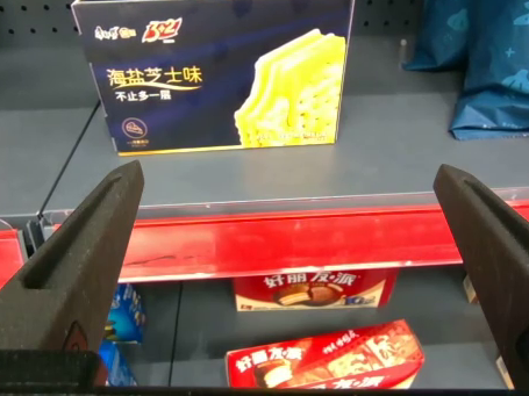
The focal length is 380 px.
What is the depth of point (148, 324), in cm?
62.1
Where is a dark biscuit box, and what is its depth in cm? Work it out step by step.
Location: (214, 64)
Endpoints: (93, 73), (345, 59)
Size in the image = √((345 - 93)² + (73 - 59)²) = 252 px
Actual size ≈ 16.9 cm
Distance = focal length · actual size / size in the image = 380 · 16.9 / 252 = 25.5 cm
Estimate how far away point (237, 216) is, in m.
0.240
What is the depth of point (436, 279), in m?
0.668
